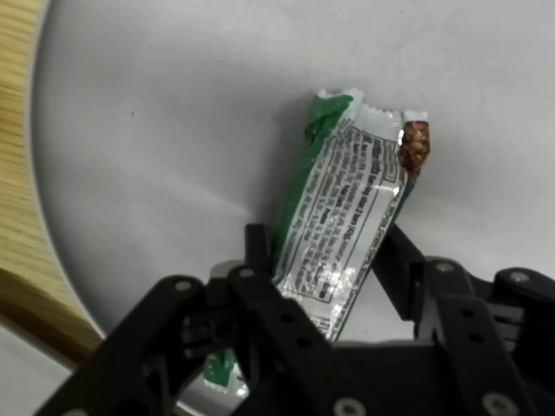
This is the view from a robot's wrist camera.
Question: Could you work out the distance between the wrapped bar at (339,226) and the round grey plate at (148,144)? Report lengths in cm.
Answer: 8.3 cm

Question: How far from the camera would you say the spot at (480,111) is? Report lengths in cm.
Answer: 16.8 cm

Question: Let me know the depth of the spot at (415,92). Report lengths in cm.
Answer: 16.5 cm

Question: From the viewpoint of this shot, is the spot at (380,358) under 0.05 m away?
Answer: no

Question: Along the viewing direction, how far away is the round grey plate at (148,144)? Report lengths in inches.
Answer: 6.6 in

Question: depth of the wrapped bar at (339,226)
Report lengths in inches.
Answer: 6.0 in

